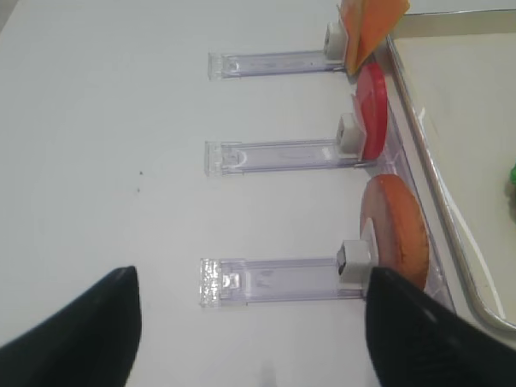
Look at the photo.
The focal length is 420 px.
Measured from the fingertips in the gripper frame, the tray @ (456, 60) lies 23 centimetres to the right, 3 centimetres up and 38 centimetres forward.
